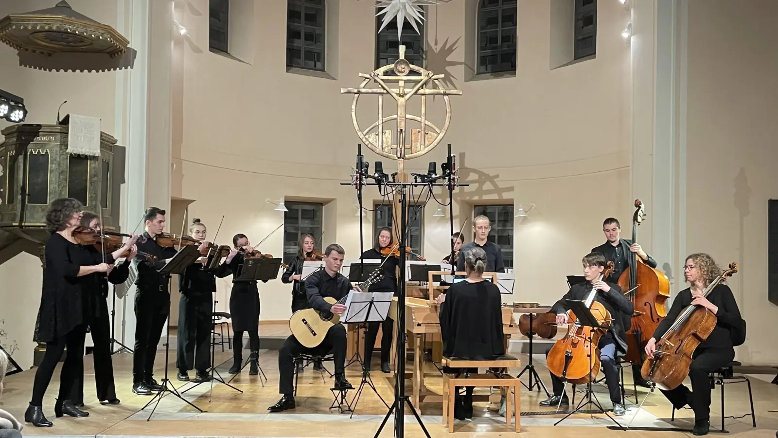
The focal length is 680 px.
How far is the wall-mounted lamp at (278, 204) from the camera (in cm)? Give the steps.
Endpoints: (265, 199), (287, 211)
Physical span ≈ 40.3 cm
Span in pixels = √((287 − 265)² + (211 − 199)²) = 25 px
Depth = focal length × physical span ÷ span in pixels = 680 × 40.3 ÷ 25 = 1096.2 cm
